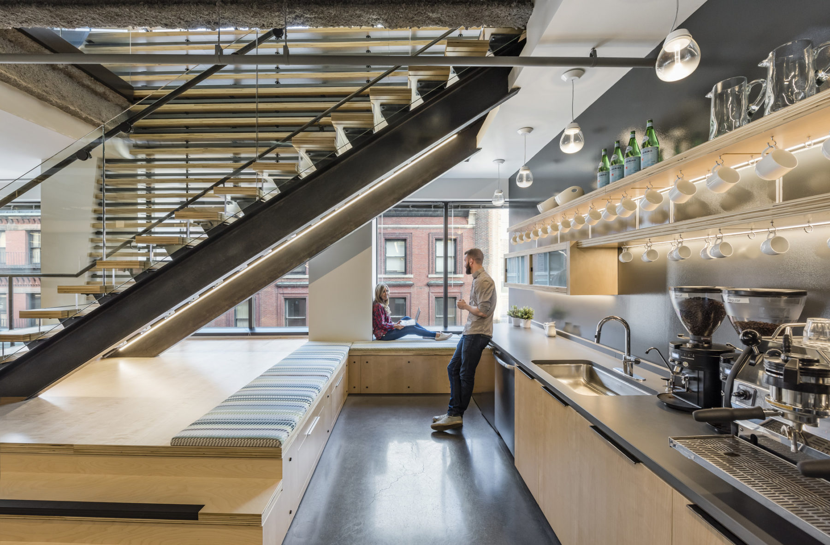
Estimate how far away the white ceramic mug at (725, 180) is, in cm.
144.8
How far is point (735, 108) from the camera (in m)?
1.553
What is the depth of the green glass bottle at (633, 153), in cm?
223.2
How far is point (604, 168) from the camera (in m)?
2.535
